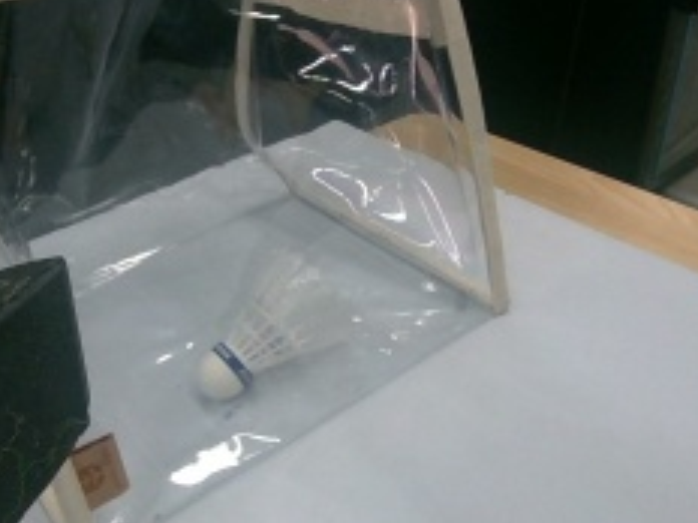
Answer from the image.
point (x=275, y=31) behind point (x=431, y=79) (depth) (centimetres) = 6
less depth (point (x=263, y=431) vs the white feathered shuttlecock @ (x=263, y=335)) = point (x=263, y=431)
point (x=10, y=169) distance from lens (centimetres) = 36
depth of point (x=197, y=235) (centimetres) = 46
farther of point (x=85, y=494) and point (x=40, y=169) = point (x=40, y=169)
